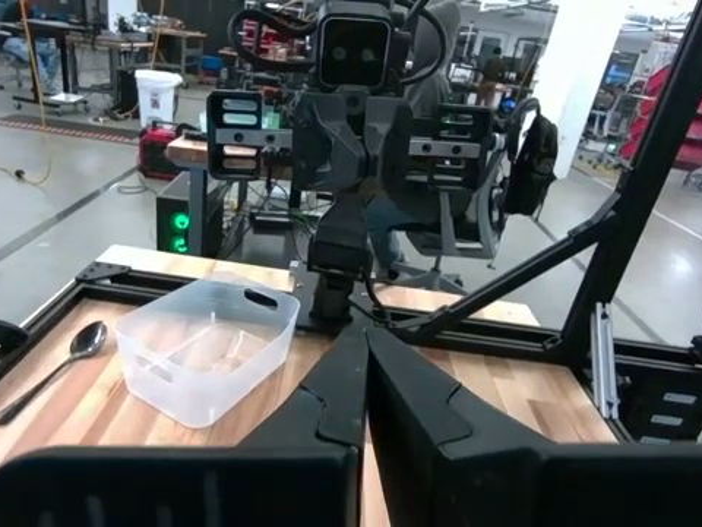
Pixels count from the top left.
**How far does point [639, 268] lie from the point of view of this shot?**
3.62 metres.

**How far apart are point [114, 223] and point [639, 268] in real space, point to point?**
3.75 metres.

**Is distance camera to point [108, 236] smaller than 5 metres? Answer yes or no.**
Yes.

**Check which of point [6, 95] and point [8, 136] is farther from the camera.**
Point [6, 95].

**Which has more distance from the camera: point [125, 88] or point [114, 223]?**
Point [125, 88].

**Need depth of point [633, 176] from the camera.**
0.61 metres.

